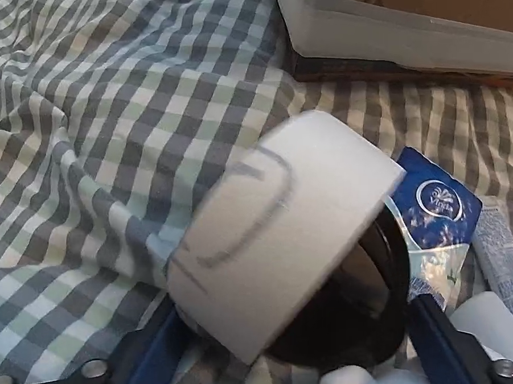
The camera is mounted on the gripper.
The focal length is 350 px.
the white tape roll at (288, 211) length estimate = 62 mm.
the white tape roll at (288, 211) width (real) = 31 mm.
